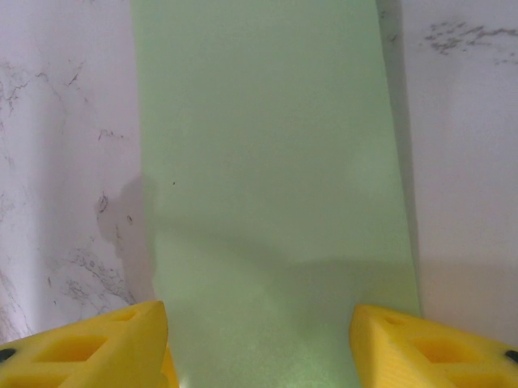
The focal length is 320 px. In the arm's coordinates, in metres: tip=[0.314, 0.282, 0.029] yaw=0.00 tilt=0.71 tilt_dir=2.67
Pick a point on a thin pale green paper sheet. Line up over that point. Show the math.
Thin pale green paper sheet: at (278, 228)
Spot straight below the gripper: (290, 299)
Offset right in the picture ~ -0.005 m
Offset up in the picture ~ 0.024 m
Picture right, in the arm's axes = (cos(yaw), sin(yaw)) = (cos(0.00), sin(0.00)) = (1.000, 0.000)
Picture up, in the arm's axes = (-sin(yaw), cos(yaw)) = (0.000, 1.000)
Move = offset right * picture right + offset up * picture up = -0.005 * (1.000, 0.000) + 0.024 * (0.000, 1.000) = (-0.005, 0.024) m
Goal = tip + move = (0.314, 0.282) + (-0.005, 0.024) = (0.309, 0.306) m
Length of the move = sqrt((-0.005)**2 + 0.024**2) = 0.025 m
Lined up before the move (within 0.02 m)? 0.025 >= 0.02, so no
